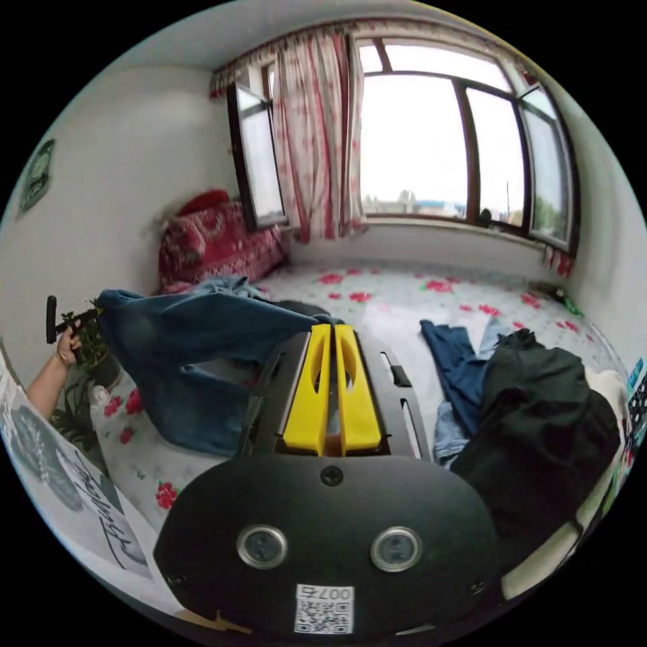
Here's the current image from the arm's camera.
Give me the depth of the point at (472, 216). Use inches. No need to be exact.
44
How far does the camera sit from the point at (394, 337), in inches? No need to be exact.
28
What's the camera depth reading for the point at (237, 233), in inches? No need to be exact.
46
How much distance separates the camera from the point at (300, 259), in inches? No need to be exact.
64
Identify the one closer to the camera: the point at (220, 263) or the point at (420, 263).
point at (220, 263)
